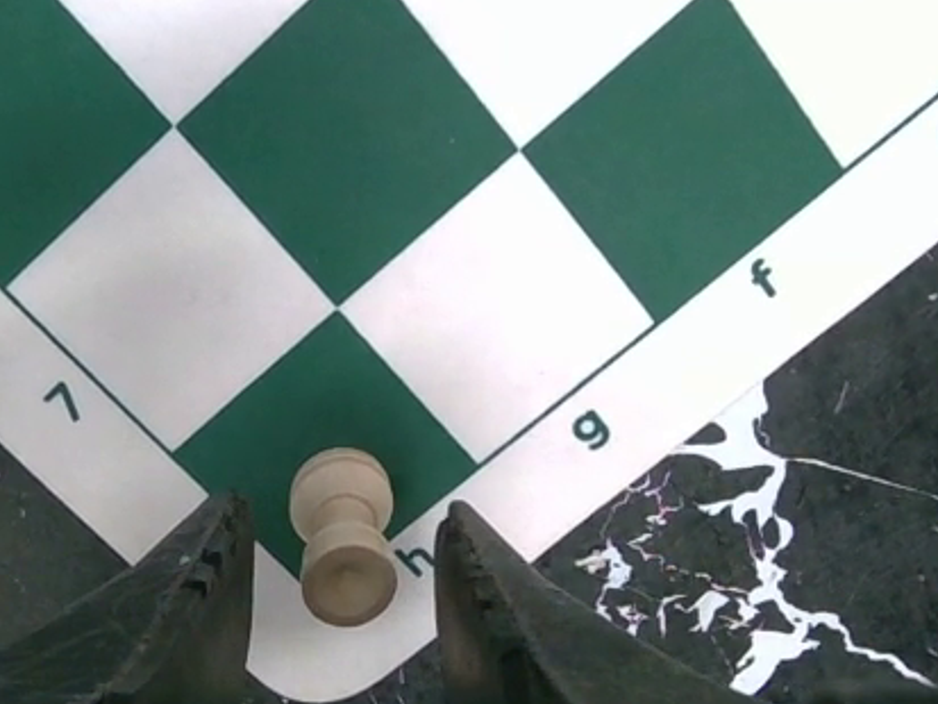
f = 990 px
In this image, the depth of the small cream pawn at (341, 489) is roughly 15.6 cm.
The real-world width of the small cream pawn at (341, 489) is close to 1.2 cm.
